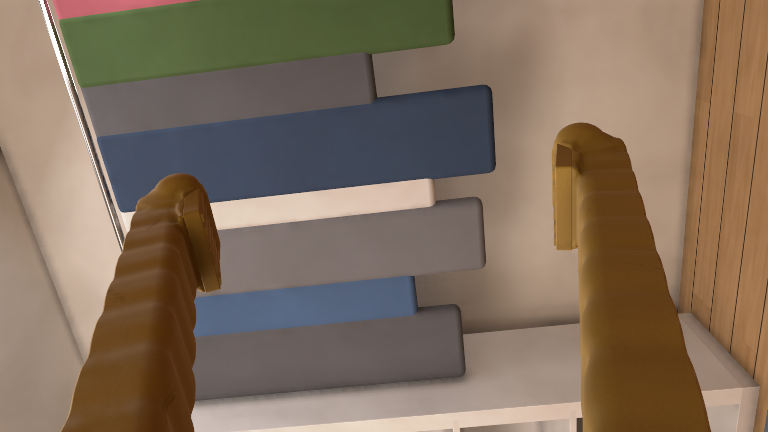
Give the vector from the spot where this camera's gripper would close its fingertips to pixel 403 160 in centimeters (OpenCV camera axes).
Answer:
(6.3, -16.5, 149.4)

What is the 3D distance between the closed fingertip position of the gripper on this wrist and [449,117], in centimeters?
148.5

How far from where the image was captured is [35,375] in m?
2.191

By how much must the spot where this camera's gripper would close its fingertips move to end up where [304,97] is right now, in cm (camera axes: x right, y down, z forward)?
(-24.0, -35.0, 143.2)

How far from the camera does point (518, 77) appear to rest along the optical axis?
6.588 ft

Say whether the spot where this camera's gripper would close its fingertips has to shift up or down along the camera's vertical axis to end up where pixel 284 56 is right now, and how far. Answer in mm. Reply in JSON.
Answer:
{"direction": "up", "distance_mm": 460}

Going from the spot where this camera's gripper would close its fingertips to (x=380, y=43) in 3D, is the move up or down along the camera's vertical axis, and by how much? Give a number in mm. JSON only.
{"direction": "up", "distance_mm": 493}

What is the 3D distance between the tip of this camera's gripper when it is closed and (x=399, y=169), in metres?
1.512

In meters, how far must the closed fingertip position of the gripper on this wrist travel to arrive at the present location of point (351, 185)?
1.536

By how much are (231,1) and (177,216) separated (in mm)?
1538

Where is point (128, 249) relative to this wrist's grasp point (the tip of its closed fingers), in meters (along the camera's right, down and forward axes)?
(-0.080, 0.020, -0.058)

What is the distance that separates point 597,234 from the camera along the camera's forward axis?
0.141 m

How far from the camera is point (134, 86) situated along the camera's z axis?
1.661m

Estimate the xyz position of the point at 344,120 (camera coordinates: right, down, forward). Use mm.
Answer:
(-121, -293, 1684)

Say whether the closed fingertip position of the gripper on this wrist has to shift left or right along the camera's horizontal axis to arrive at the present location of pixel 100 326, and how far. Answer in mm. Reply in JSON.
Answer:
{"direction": "left", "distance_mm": 66}

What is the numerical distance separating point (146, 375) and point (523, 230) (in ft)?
7.246

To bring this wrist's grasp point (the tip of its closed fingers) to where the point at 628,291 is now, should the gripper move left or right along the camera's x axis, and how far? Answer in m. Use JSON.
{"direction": "right", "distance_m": 0.053}

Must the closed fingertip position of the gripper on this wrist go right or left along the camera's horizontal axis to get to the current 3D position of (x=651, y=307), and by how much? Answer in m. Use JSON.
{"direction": "right", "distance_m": 0.054}

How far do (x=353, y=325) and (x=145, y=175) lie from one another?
0.860 metres

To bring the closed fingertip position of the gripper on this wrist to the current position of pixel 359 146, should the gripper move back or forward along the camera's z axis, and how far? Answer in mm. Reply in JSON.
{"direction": "forward", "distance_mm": 1480}
